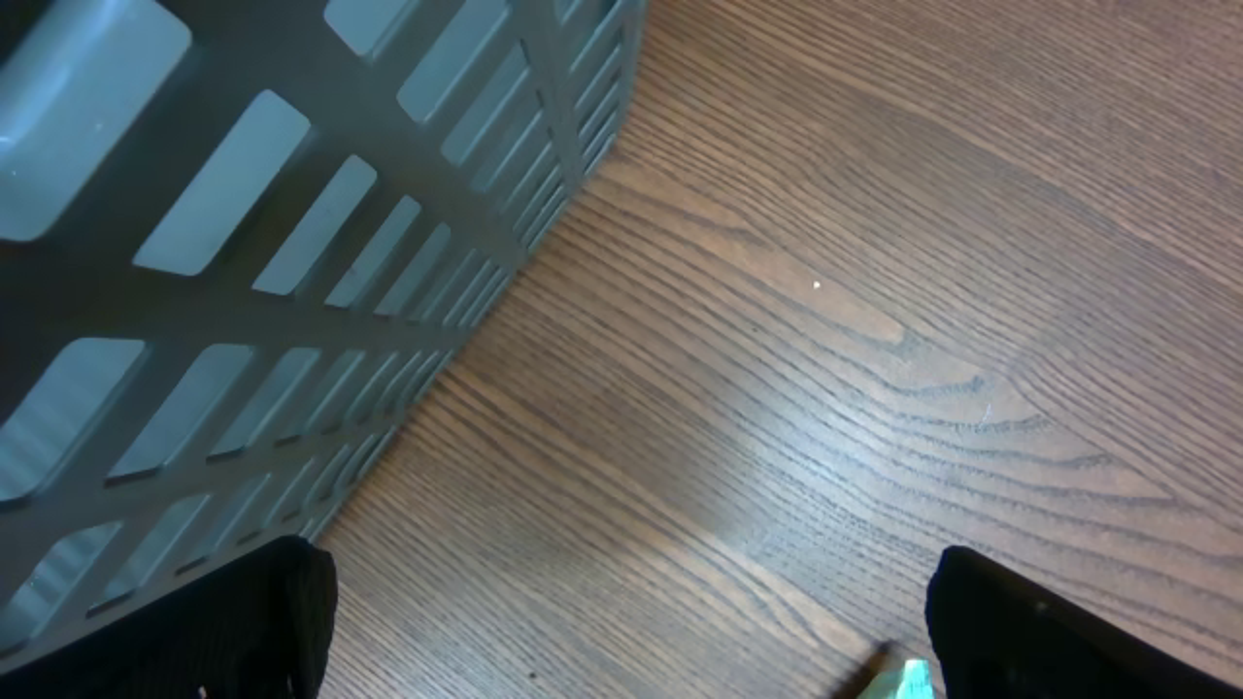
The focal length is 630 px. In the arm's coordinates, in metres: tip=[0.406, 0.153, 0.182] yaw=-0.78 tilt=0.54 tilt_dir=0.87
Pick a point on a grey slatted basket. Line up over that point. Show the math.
Grey slatted basket: pixel (253, 233)
Where the gripper would land: (641, 463)
Error right in the picture ≈ -0.059 m
Error up in the picture ≈ 0.053 m
Picture right, in the arm's axes = (cos(yaw), sin(yaw)) = (cos(-0.78), sin(-0.78)) = (0.711, -0.703)
Picture up, in the arm's axes = (-sin(yaw), cos(yaw)) = (0.703, 0.711)
Move = error right × picture right + error up × picture up = -0.059 × (0.711, -0.703) + 0.053 × (0.703, 0.711) = (-0.005, 0.079) m
Goal = tip + move = (0.406, 0.153) + (-0.005, 0.079) = (0.401, 0.232) m
Length of the move = √((-0.005)² + 0.079²) = 0.079 m
Lined up to begin with (within 0.02 m)? 0.079 ≥ 0.02, so no
